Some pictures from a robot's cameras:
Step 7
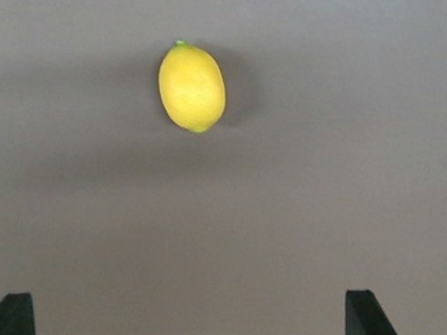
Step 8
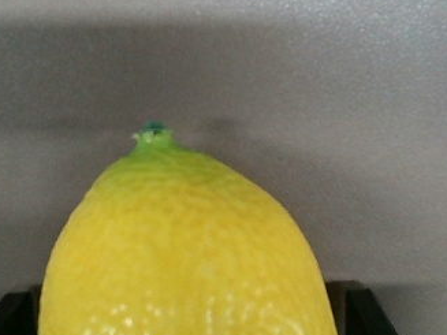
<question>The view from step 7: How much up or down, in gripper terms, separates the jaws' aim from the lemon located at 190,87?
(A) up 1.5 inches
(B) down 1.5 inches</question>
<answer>A</answer>
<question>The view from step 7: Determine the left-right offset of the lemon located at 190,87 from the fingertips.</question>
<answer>left 0.8 inches</answer>
